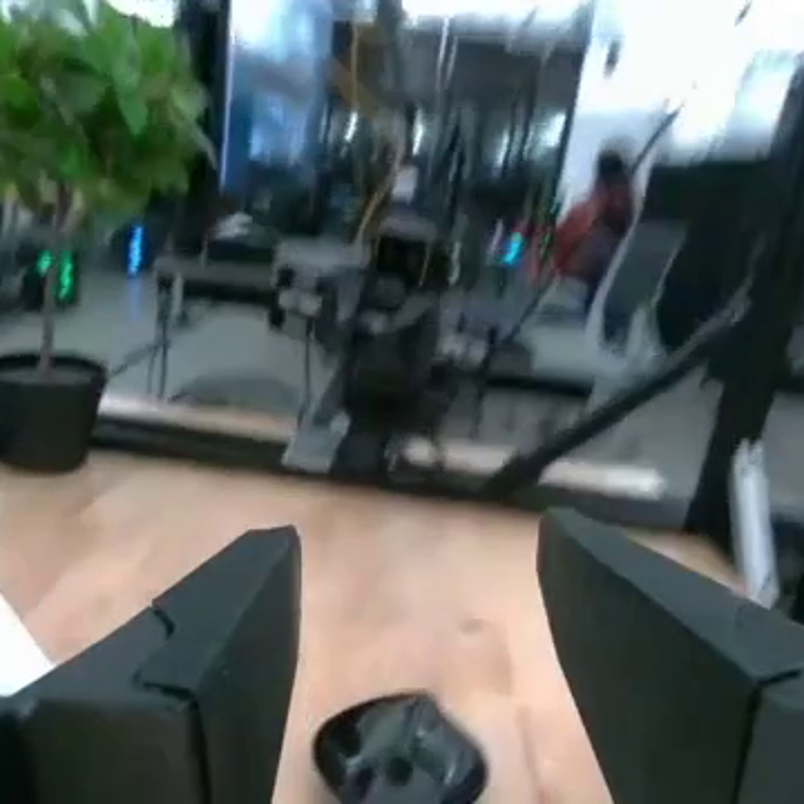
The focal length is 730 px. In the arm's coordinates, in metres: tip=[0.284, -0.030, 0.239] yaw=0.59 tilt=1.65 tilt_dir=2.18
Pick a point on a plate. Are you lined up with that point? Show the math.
Plate: at (396, 749)
Spot straight below the gripper: below the picture
Offset right in the picture: about 0.043 m
Offset up in the picture: about 0.214 m
Picture right, in the arm's axes = (cos(yaw), sin(yaw)) = (cos(0.59), sin(0.59)) = (0.831, 0.556)
Picture up, in the arm's axes = (-sin(yaw), cos(yaw)) = (-0.556, 0.831)
Move = offset right * picture right + offset up * picture up = 0.043 * (0.831, 0.556) + 0.214 * (-0.556, 0.831) = (-0.083, 0.202) m
Goal = tip + move = (0.284, -0.030) + (-0.083, 0.202) = (0.201, 0.172) m
Distance to move = sqrt((-0.083)^2 + 0.202^2) = 0.218 m
Lined up (within 0.02 m)? 0.218 >= 0.02, so no
